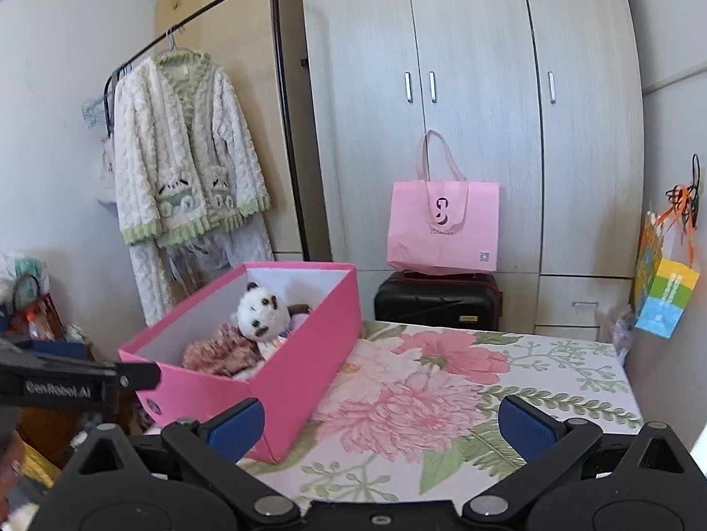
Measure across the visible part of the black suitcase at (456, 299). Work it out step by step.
Real size ≈ 35.5 cm
Opposite edges: (377, 293), (501, 303)
Size in pixels = sqrt((501 - 377)^2 + (303 - 293)^2) = 124 px
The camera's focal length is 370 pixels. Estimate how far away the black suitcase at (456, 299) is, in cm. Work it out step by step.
Distance from the camera = focal length * real size / size in pixels = 370 * 35.5 / 124 = 105.9 cm
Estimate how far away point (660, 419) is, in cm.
72.2
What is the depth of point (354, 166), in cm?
108.3
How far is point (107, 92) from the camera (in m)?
0.986
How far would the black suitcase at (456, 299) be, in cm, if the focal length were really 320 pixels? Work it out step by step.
Distance from the camera = focal length * real size / size in pixels = 320 * 35.5 / 124 = 91.6 cm
